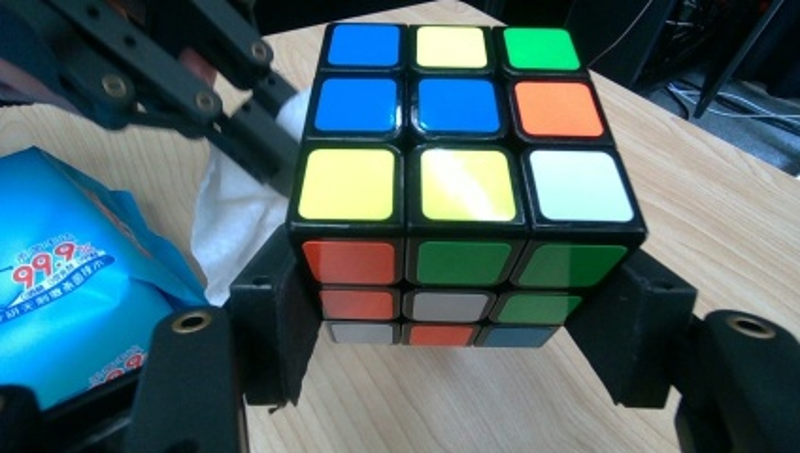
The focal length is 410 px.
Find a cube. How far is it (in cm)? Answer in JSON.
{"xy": [451, 180], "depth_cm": 5.9}
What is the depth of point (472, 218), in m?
0.056
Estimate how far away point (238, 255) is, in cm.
16.8
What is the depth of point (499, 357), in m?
0.203
